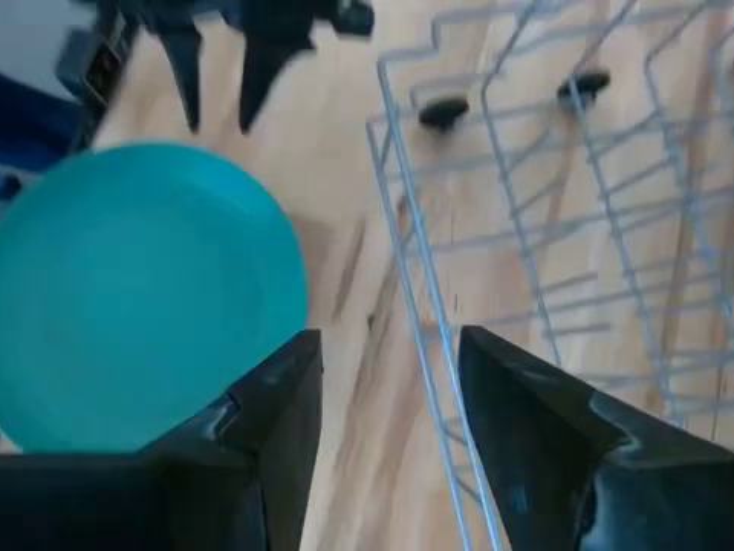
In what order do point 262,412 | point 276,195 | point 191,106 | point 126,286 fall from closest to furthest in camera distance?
point 262,412
point 191,106
point 126,286
point 276,195

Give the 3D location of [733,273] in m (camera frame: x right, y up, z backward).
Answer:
(0.324, 0.002, -0.454)

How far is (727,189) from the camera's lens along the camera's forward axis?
1.534 feet

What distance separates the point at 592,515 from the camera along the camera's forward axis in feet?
0.204

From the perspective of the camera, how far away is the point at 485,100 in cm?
46.3

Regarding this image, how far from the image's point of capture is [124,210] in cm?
39.7

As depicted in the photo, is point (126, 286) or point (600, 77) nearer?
point (126, 286)

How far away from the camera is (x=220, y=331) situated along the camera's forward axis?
0.393 meters

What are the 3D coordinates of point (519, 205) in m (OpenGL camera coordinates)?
(0.135, 0.062, -0.449)

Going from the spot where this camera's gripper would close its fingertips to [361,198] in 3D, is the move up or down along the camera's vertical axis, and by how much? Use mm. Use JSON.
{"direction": "up", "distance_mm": 86}

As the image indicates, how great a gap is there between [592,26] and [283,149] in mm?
323

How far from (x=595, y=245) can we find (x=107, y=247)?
1.367 feet

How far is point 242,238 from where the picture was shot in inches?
15.84

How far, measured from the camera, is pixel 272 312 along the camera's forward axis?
1.304 feet

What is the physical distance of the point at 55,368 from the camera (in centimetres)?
36.4

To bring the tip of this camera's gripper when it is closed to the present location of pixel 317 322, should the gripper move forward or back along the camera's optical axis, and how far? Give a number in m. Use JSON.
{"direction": "forward", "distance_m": 0.307}

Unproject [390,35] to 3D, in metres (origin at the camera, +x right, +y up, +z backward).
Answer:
(0.022, 0.227, -0.468)

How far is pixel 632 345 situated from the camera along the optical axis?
435 millimetres

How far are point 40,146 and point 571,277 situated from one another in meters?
0.697

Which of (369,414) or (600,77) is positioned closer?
(369,414)

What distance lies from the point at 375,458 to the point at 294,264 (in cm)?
17.0

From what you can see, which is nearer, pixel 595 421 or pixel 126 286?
pixel 595 421

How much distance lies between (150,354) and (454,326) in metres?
0.249

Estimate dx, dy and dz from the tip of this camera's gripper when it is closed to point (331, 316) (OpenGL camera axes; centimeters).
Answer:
(-3.5, -1.6, -30.9)

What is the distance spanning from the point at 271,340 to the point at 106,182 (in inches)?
7.34

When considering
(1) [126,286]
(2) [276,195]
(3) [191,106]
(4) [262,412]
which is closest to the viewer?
(4) [262,412]

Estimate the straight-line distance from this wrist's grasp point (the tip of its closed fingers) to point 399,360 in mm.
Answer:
312
